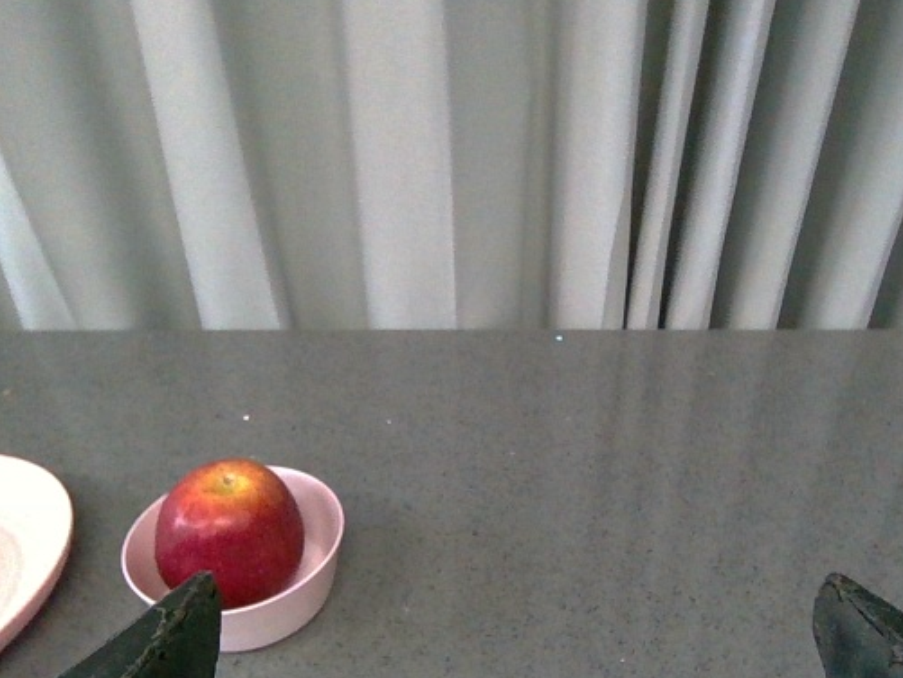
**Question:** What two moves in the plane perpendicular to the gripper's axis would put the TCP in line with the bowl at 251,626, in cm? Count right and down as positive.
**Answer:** [-11.5, 20.1]

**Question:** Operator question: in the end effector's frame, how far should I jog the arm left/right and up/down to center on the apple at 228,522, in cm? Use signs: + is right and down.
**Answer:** [-12.6, 15.1]

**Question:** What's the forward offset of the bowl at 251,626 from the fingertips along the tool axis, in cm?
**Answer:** 19.2

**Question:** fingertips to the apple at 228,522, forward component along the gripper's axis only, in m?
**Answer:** 0.215

